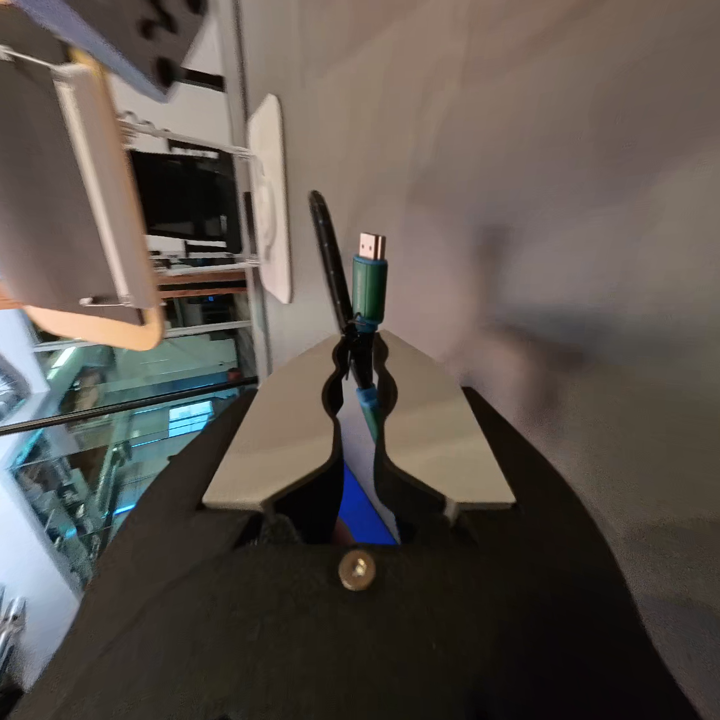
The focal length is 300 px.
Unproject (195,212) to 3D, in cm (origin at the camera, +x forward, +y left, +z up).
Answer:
(187.0, 101.8, 91.1)

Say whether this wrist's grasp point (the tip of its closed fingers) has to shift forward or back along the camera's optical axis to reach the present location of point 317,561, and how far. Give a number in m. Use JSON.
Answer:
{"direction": "back", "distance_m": 0.093}

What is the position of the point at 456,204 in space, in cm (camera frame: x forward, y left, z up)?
(13.7, -4.4, 7.1)

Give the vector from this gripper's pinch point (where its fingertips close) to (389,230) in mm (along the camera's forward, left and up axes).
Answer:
(42, -18, 69)

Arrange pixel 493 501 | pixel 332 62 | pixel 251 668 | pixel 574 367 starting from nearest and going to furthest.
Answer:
pixel 251 668
pixel 493 501
pixel 574 367
pixel 332 62

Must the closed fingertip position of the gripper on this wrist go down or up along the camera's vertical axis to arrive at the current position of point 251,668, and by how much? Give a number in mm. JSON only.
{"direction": "down", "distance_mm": 51}

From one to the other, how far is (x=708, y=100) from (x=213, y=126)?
4847 mm

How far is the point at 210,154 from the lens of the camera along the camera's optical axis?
170.3 cm

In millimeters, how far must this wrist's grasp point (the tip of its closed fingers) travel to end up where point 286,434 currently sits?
74

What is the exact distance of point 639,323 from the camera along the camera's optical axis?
0.087m

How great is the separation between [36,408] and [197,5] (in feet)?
14.729

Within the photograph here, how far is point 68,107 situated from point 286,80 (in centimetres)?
19.1

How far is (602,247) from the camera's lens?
92mm

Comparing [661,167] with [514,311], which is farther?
[514,311]

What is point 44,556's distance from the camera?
283.7cm

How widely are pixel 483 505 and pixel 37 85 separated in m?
0.483

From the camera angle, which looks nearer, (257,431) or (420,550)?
(420,550)

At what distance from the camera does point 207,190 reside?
1.841m

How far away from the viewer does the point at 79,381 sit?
437.6cm

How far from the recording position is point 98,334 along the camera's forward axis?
0.404 m

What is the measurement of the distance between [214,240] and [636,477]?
2316mm

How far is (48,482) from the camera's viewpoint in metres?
3.628

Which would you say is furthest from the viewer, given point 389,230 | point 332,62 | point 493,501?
point 332,62

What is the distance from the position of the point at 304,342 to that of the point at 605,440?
324 mm

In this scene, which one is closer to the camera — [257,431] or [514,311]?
[257,431]

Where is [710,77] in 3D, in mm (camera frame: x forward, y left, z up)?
(68, -79, 64)

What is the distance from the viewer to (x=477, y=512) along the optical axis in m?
0.061
